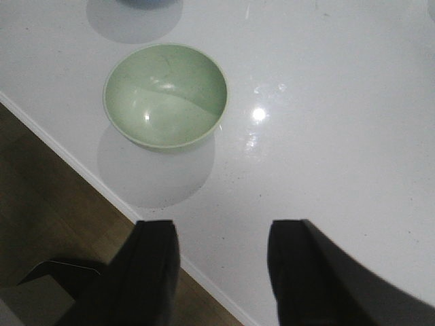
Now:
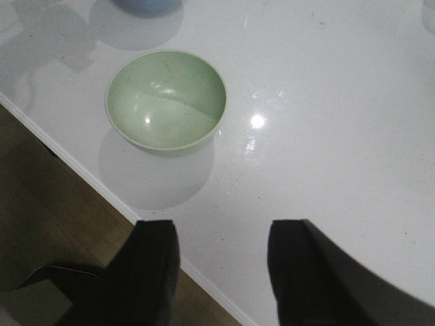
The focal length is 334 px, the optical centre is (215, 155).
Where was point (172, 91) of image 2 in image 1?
[172, 86]
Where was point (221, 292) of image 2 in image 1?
[222, 292]
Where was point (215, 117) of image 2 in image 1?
[215, 113]
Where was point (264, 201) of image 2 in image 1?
[266, 199]
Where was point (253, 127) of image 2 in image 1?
[254, 123]
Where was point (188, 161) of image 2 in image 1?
[188, 159]
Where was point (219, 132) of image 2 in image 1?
[220, 128]
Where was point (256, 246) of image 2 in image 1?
[258, 245]
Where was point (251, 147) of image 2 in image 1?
[252, 144]
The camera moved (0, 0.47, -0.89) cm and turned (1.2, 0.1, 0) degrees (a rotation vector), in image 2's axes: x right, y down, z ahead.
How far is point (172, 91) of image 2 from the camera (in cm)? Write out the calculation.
Same point in image 1: (172, 86)
Lens distortion: small
Without the rotation = (172, 86) rotated by (-1.2, -0.1, 0) degrees = (172, 93)
Parallax in y = 93 - 91 = 2 px, too small to triangulate
Depth by eye ≈ 43.9 cm
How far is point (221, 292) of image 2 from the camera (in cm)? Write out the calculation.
Same point in image 1: (222, 292)
Lens distortion: small
Without the rotation = (222, 292) rotated by (-1.2, -0.1, 0) degrees = (221, 300)
Parallax in y = 300 - 292 = 8 px, too small to triangulate
Depth by eye ≈ 34.2 cm
